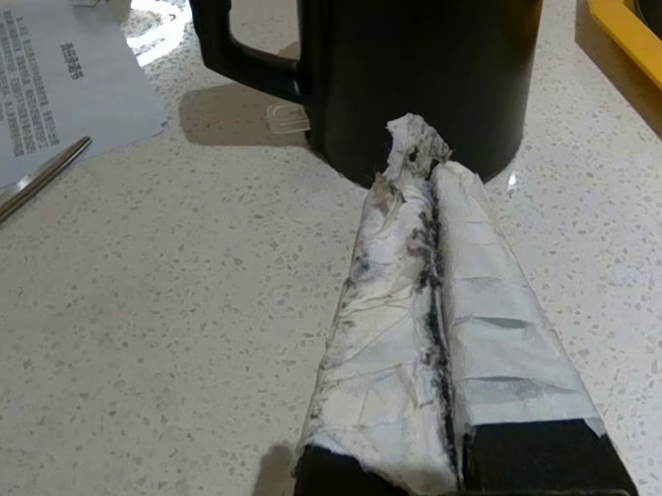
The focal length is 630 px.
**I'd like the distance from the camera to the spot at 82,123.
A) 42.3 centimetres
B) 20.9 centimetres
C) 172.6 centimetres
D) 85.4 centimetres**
A) 42.3 centimetres

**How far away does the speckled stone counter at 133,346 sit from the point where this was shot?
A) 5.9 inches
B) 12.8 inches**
B) 12.8 inches

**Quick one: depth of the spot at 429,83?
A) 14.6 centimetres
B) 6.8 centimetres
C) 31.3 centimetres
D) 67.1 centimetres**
C) 31.3 centimetres

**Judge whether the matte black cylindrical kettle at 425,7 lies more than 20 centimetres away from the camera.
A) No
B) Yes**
B) Yes

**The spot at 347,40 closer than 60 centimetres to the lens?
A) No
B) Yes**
B) Yes

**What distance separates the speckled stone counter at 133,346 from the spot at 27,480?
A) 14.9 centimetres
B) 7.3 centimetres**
B) 7.3 centimetres

